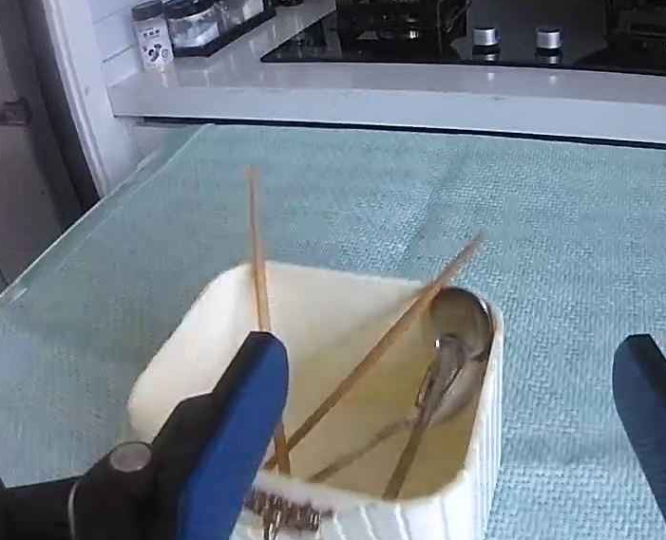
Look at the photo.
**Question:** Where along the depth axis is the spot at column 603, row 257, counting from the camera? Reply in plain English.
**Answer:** Estimated at 46.8 centimeters.

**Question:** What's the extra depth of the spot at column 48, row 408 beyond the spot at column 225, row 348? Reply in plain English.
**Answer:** Something like 11.3 centimeters.

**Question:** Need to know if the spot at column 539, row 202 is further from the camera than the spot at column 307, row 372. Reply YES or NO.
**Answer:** YES

